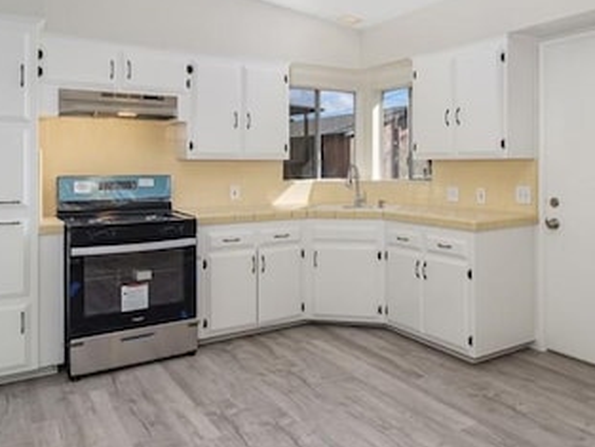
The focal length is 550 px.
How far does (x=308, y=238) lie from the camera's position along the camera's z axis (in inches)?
173

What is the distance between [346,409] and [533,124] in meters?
2.27

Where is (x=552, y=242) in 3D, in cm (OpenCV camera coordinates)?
(177, 13, 370)

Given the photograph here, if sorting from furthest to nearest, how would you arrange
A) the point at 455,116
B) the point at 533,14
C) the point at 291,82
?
the point at 291,82 > the point at 455,116 > the point at 533,14

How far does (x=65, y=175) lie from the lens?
3.96 m

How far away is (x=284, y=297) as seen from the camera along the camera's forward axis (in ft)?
14.2

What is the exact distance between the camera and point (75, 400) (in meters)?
3.30

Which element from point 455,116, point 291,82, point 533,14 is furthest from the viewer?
point 291,82

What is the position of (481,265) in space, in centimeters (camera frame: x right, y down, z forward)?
(120, 26, 351)

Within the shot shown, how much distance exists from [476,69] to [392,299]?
5.92 feet

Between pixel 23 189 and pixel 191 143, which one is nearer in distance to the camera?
pixel 23 189

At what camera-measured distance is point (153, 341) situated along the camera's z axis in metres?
3.77

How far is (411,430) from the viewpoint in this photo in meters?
2.76

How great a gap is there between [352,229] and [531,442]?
2.07 meters

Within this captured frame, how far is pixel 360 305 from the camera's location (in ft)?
14.2

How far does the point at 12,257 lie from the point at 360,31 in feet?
11.1

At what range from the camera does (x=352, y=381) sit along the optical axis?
11.1 feet

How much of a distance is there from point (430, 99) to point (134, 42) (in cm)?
221

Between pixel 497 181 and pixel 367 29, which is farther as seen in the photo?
pixel 367 29

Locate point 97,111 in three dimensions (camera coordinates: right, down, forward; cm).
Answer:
(-130, -75, 374)

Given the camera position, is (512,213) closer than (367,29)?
Yes

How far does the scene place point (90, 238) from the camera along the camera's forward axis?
3.53 m

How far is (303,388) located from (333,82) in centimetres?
285
